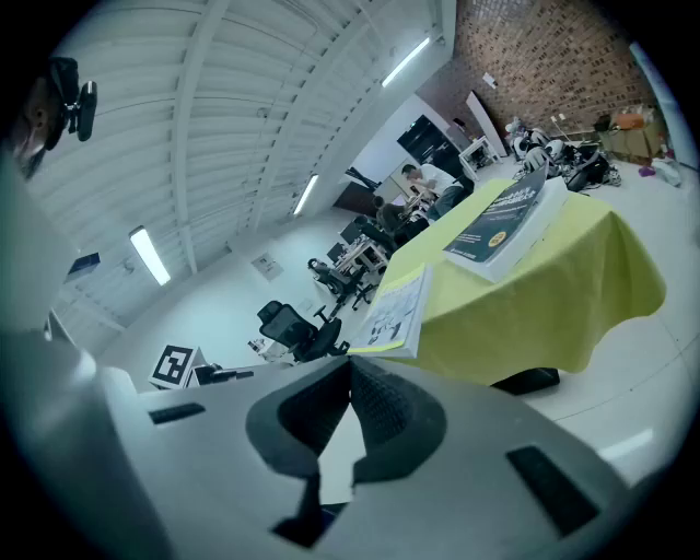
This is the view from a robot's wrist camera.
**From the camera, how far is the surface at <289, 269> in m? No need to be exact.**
3.7

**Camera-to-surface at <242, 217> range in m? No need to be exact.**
3.0

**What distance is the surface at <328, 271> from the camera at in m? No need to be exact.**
2.9

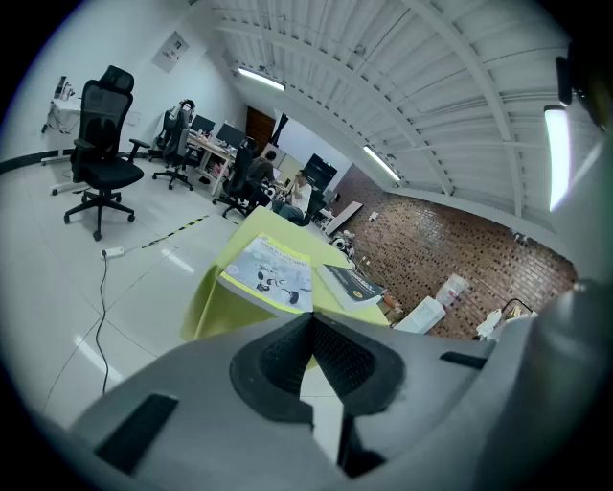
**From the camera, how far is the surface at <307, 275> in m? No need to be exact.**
0.4

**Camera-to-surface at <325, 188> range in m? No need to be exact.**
5.7

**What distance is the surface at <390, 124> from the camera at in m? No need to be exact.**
2.0

